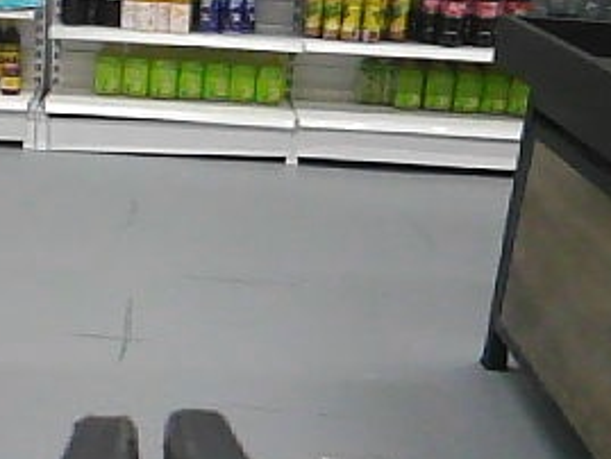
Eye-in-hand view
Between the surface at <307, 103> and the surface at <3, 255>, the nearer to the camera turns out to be the surface at <3, 255>.
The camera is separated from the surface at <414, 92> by four hundred nineteen centimetres.
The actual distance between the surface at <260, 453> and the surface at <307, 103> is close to two hundred thirty centimetres.
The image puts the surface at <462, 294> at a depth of two hundred ninety-six centimetres.
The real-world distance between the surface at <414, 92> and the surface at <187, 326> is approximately one hundred eighty-eight centimetres.
